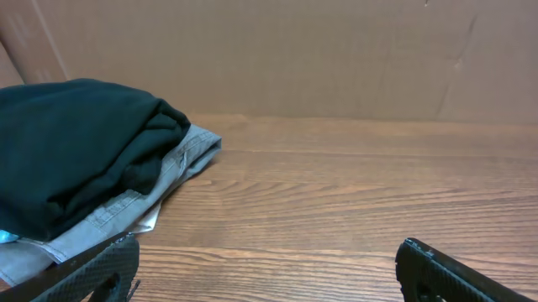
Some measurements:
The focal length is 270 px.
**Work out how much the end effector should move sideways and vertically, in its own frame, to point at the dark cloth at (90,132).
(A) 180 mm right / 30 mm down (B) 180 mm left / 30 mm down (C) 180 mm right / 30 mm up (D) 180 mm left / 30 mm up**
B

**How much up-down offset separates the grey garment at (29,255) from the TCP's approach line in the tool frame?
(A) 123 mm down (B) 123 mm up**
A

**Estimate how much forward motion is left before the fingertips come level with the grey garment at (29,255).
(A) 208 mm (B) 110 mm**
B

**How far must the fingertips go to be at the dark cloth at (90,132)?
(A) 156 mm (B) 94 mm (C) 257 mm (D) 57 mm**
C

